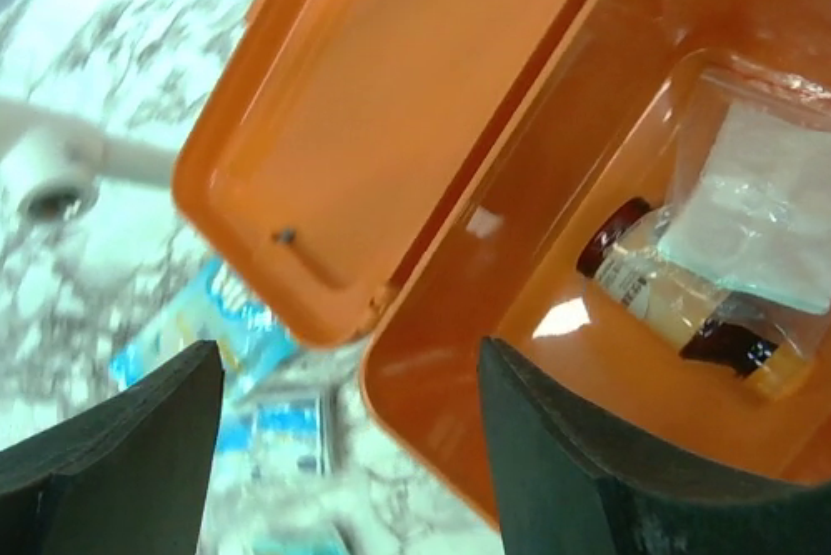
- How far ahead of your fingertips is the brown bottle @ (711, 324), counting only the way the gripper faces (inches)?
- 2.7 in.
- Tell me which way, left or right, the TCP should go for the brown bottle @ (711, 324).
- Should be right.
